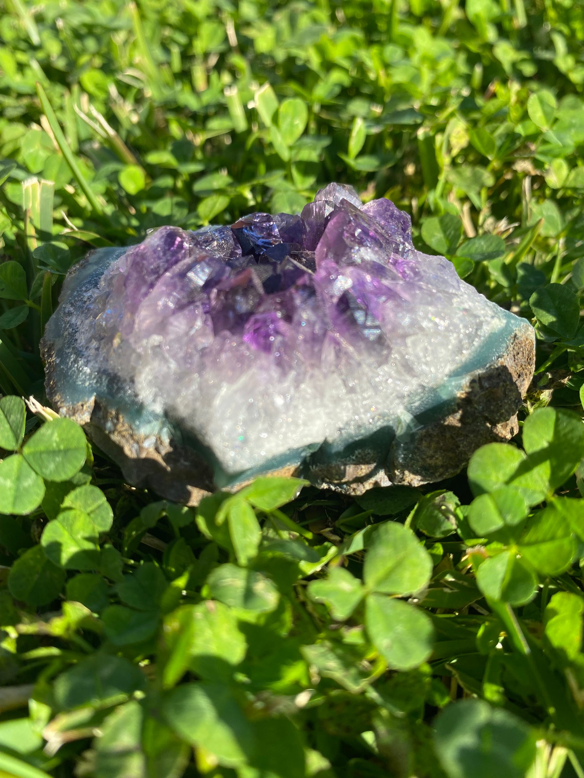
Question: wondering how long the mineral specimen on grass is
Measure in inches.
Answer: 3.5 inches

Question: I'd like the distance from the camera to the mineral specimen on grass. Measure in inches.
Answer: 7.0 inches

